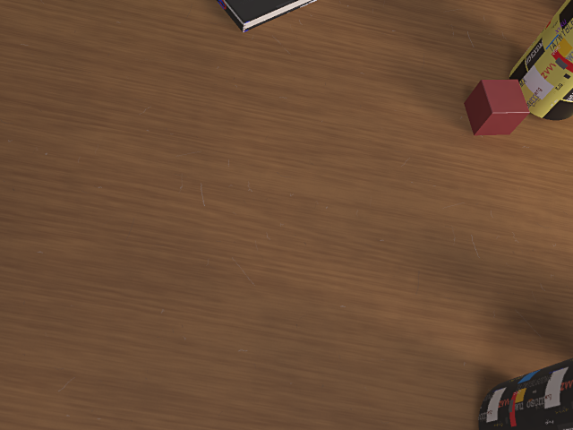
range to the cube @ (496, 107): 49.4 cm.
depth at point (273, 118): 49.3 cm.
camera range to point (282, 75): 51.5 cm.
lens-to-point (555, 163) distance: 52.3 cm.
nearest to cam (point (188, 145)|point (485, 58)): Point (188, 145).
